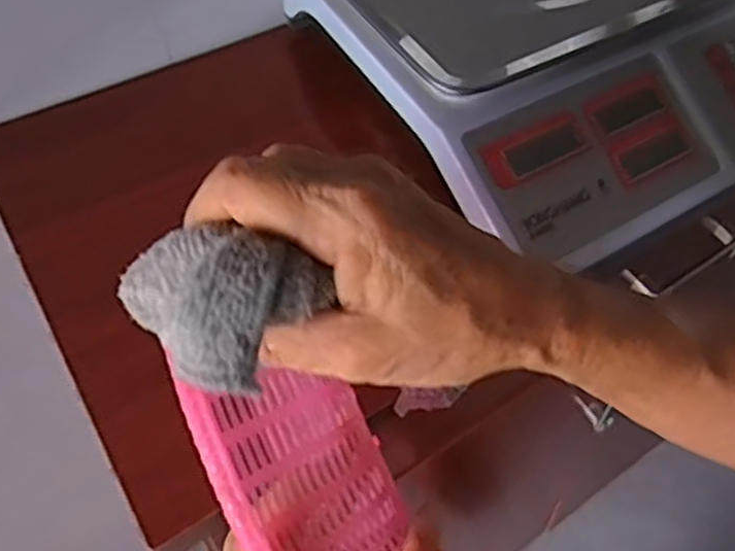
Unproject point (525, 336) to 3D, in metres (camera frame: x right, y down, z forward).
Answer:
(0.050, 0.019, 0.246)

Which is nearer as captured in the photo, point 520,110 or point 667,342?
point 667,342

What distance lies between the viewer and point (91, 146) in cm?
56.3

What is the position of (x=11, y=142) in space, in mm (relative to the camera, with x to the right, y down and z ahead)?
(-236, -92, 543)

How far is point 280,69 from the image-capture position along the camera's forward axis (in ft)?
1.96

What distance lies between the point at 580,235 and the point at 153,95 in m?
0.33

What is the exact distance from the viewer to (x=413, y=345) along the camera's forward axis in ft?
0.79

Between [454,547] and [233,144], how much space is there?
818mm

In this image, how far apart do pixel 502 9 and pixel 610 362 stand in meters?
0.35

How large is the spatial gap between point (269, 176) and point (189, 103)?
379 mm

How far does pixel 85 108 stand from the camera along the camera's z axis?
0.56 metres

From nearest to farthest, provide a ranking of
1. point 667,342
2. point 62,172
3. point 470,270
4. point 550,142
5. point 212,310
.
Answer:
point 212,310 < point 470,270 < point 667,342 < point 550,142 < point 62,172

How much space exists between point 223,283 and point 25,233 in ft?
1.10

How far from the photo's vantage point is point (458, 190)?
44.7cm

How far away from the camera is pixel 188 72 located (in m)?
0.58

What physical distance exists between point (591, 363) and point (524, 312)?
3.3cm

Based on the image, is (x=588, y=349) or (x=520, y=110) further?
(x=520, y=110)

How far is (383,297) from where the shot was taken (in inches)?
9.32

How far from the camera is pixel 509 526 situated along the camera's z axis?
120.5 centimetres

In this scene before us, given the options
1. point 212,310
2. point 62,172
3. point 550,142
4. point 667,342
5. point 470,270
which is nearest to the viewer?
point 212,310

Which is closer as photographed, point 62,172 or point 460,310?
point 460,310

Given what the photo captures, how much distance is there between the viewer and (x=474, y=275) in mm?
241

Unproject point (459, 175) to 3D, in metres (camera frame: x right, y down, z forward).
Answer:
(0.053, -0.058, 0.442)
